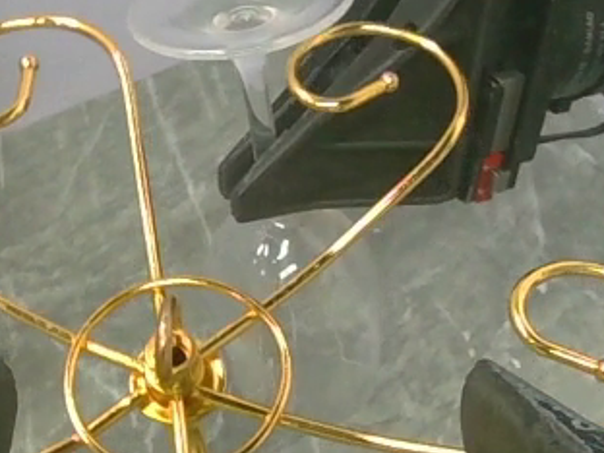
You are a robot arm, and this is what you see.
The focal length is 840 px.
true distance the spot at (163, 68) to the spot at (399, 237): 29.3 cm
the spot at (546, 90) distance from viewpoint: 27.9 cm
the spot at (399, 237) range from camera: 66.8 cm
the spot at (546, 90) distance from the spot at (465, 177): 3.9 cm
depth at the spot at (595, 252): 66.4 cm
